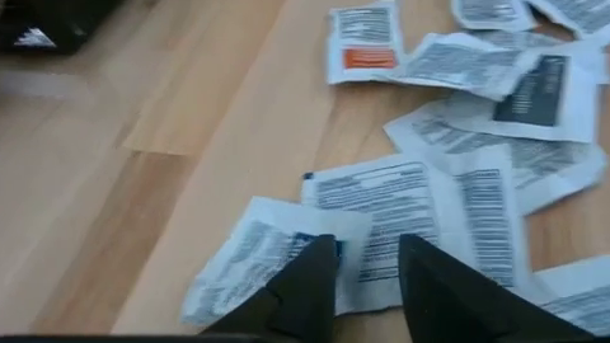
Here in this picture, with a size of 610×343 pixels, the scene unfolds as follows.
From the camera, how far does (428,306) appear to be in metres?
0.08

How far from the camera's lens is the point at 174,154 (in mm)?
161

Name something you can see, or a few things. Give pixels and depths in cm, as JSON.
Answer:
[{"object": "crumpled packet", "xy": [240, 263], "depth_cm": 12.5}, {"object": "flat white packet", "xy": [393, 206], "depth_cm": 12.5}]

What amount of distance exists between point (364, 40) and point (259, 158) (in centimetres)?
7.5

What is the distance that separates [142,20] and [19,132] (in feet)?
0.28

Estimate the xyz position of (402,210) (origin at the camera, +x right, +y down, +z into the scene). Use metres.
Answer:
(0.030, 0.012, 0.123)

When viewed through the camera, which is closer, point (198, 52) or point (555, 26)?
point (555, 26)

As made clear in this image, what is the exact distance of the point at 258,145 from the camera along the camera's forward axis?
15.6cm

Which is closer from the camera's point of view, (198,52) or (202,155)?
(202,155)

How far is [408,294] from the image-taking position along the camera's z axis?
9.3cm

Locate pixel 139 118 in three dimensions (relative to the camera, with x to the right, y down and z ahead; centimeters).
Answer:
(-6.9, -2.2, 17.9)

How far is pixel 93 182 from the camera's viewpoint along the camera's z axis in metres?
0.16

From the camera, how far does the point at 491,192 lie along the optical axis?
4.76 inches

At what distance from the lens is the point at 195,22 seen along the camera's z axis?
0.22m

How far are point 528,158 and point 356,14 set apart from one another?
0.362 ft

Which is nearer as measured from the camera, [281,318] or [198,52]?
[281,318]

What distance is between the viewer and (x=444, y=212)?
12.0cm

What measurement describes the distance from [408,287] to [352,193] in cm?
4.4
